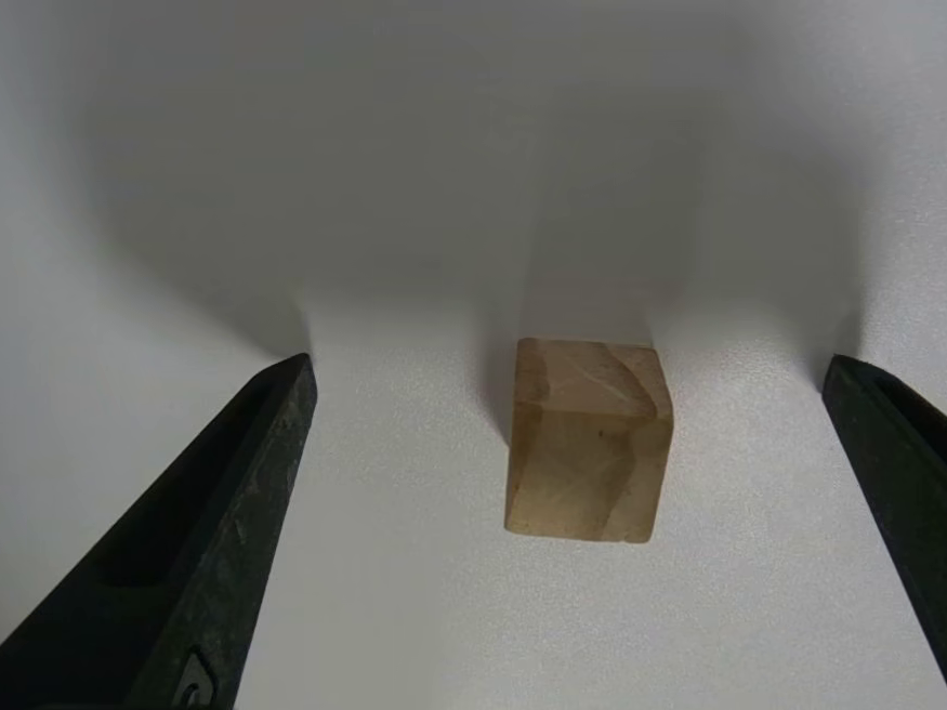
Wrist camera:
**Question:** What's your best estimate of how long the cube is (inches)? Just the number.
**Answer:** 1.4

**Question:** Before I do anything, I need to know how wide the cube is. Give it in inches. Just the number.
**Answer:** 1.0

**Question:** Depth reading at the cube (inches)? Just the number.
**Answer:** 4.3

